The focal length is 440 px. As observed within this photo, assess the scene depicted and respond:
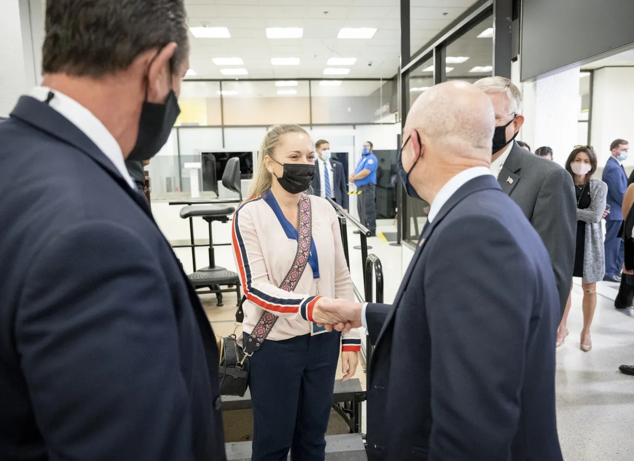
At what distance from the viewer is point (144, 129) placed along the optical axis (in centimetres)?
72

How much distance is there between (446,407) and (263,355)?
0.84m

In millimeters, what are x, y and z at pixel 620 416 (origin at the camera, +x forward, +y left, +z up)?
(2775, -1898, -1159)

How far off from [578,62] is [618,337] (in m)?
2.53

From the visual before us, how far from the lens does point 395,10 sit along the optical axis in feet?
23.2

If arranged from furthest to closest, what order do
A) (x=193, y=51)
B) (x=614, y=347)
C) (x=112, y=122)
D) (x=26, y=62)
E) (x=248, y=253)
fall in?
(x=193, y=51), (x=614, y=347), (x=26, y=62), (x=248, y=253), (x=112, y=122)

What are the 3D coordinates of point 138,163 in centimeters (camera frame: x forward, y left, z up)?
(181, 73, 27)

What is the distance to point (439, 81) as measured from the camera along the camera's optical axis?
4.16 metres

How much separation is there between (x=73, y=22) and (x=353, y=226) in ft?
32.9

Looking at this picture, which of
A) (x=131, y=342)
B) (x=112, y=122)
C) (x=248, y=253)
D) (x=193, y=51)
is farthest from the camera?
(x=193, y=51)

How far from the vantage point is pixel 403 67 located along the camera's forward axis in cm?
483

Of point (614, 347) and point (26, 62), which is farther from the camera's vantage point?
point (614, 347)

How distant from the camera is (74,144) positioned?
23.6 inches

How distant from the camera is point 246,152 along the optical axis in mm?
10109

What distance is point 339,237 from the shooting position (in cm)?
184

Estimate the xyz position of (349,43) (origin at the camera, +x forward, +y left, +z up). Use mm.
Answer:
(8852, -646, 3726)

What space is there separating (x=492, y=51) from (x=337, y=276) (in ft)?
7.25

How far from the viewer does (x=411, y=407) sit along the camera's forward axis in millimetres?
1047

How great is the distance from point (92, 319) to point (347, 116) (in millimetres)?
12225

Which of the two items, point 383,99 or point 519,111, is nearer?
point 519,111

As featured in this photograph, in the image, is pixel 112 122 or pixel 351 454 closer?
pixel 112 122

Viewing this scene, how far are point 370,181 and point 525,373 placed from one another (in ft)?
26.0

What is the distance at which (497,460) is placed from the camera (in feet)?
2.95
